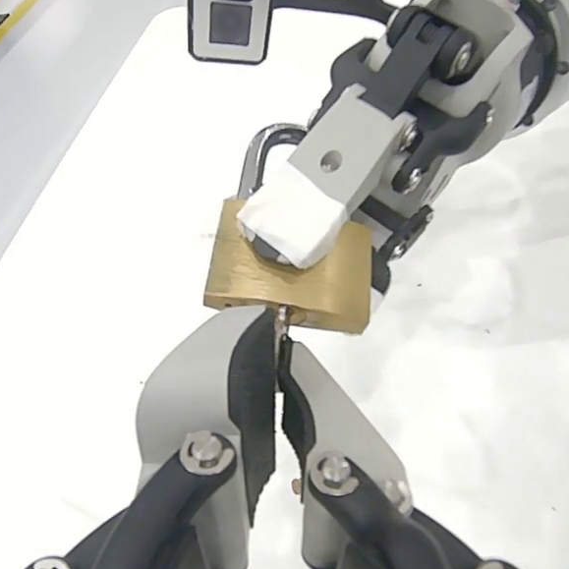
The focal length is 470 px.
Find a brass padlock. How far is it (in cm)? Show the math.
Pixel: (288, 279)
Endpoints: (213, 250), (370, 282)
Apparent span = sqrt((370 - 213)^2 + (282 - 250)^2) = 160 px
True span ≈ 4.4 cm
Distance = focal length * true span / apparent span = 470 * 4.4 / 160 = 12.9 cm
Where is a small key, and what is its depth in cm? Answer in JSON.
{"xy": [278, 325], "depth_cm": 12.8}
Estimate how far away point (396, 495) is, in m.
0.09
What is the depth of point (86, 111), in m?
1.62
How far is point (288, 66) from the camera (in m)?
0.51
